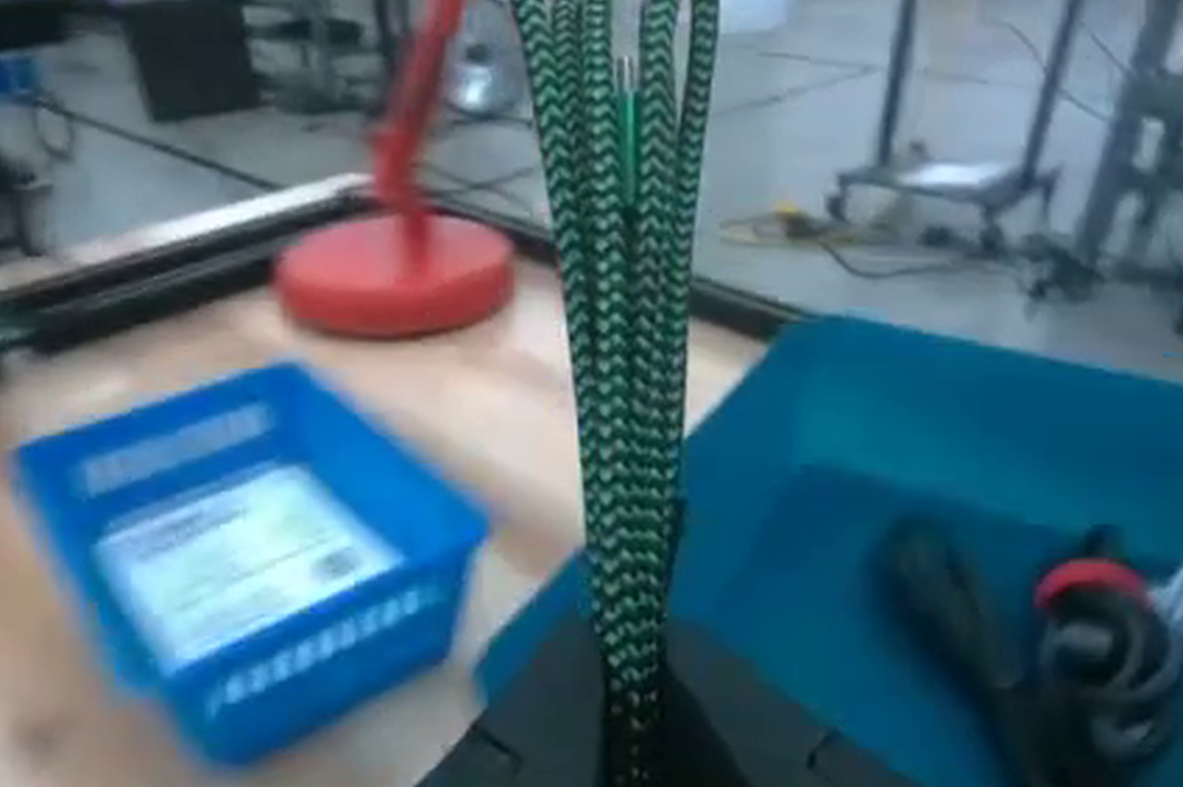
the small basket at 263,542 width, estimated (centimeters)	11.5
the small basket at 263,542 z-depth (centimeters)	34.2
